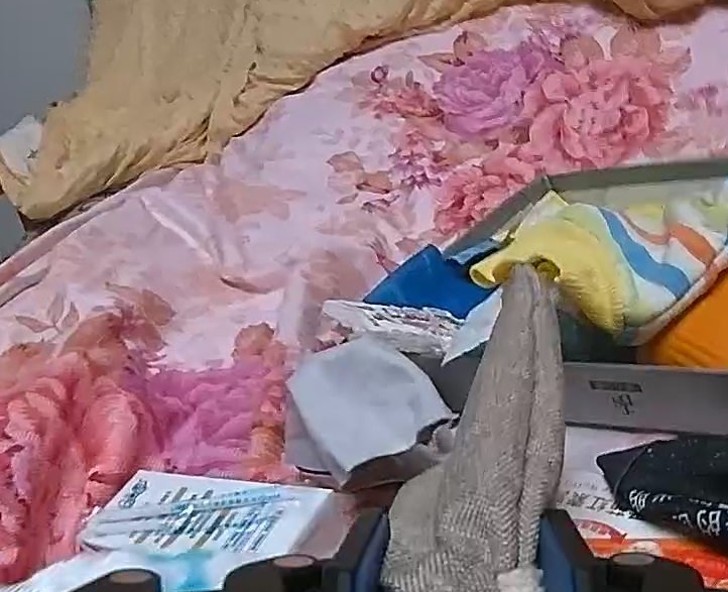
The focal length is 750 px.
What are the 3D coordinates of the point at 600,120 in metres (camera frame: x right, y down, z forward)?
(0.208, -0.160, 0.636)

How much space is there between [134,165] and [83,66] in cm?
70.7

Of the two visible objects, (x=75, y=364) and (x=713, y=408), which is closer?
(x=713, y=408)

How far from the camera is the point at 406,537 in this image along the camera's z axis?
13.3 cm

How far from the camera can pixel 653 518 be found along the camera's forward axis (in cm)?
20.2

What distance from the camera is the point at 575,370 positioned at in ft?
0.993

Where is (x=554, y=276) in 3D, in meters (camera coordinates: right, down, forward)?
(0.078, -0.008, 0.301)

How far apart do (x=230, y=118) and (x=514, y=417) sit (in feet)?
2.478

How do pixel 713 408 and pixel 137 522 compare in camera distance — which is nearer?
pixel 713 408

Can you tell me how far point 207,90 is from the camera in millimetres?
901

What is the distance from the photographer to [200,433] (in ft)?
1.332

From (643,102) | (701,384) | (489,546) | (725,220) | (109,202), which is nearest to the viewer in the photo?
(489,546)

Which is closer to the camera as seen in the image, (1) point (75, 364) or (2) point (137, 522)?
(2) point (137, 522)

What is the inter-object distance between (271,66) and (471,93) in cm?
27.0

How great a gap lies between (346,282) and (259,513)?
0.250 metres

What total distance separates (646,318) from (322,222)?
1.327ft

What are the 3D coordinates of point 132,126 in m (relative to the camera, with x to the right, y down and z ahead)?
(-0.290, -0.211, 0.884)

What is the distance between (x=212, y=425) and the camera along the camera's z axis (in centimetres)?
40.9

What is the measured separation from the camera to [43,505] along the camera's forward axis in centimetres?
33.5

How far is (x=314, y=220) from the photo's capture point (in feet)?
2.168

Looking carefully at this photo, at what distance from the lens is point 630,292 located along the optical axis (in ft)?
0.956

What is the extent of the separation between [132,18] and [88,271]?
2.486 ft

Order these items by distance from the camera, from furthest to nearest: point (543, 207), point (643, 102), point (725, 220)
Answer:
point (643, 102) → point (543, 207) → point (725, 220)
